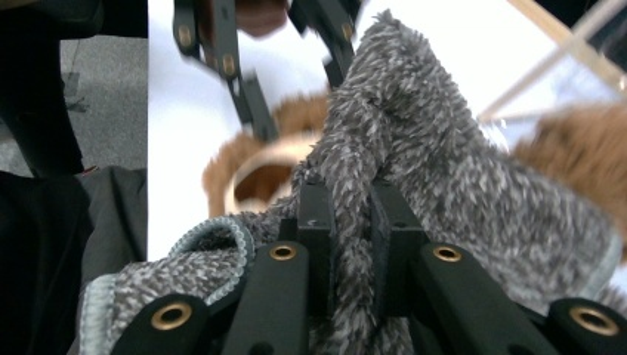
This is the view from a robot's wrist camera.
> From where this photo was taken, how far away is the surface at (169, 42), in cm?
34.8
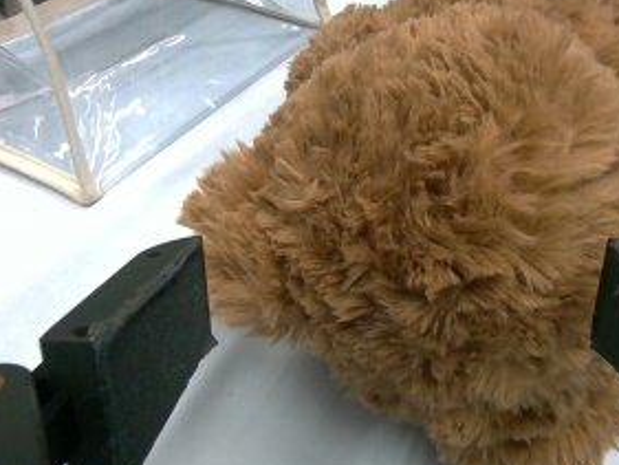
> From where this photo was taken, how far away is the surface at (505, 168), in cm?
9.6
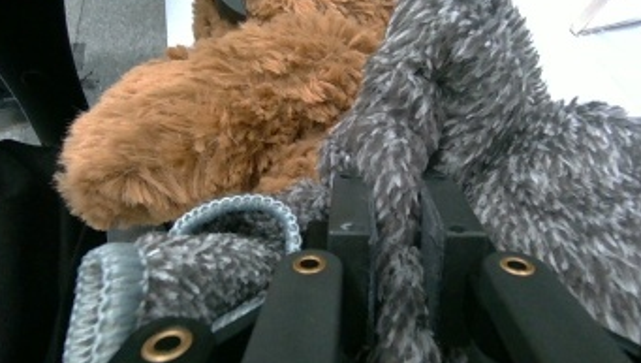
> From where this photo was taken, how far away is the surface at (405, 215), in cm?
8.7
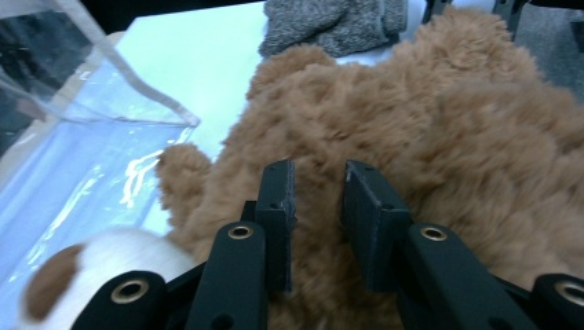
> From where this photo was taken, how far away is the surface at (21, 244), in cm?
28.2
